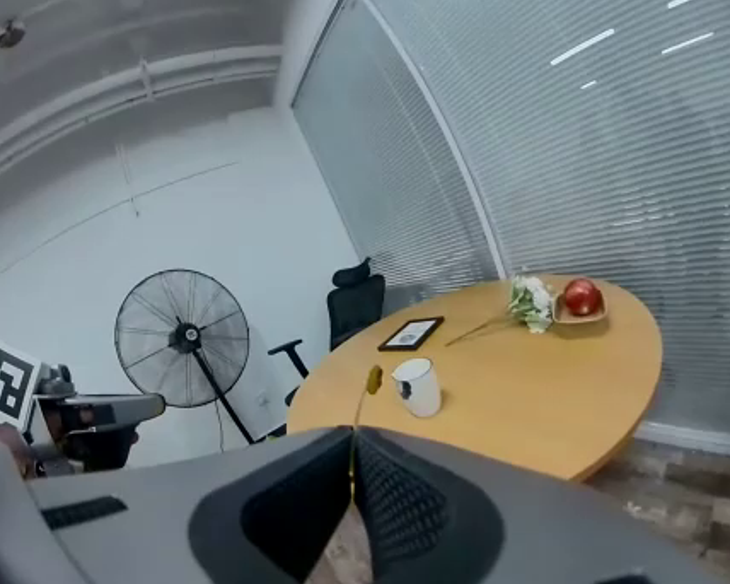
The estimated depth of the surface at (x=461, y=139) from the camera is 91.8 centimeters.
Between the surface at (x=260, y=426) and the surface at (x=573, y=432), the one that lies farther from the camera is the surface at (x=260, y=426).
Of the surface at (x=490, y=297) and the surface at (x=212, y=323), the one in front from the camera's view is the surface at (x=490, y=297).
The real-world distance between the surface at (x=212, y=323) and the surface at (x=260, y=426) is approximately 91.0 centimeters.
From the viewpoint of this photo, the surface at (x=478, y=234) is 106.5 centimeters away.
Judging by eye, the surface at (x=205, y=366) is 131.1 centimeters from the camera.
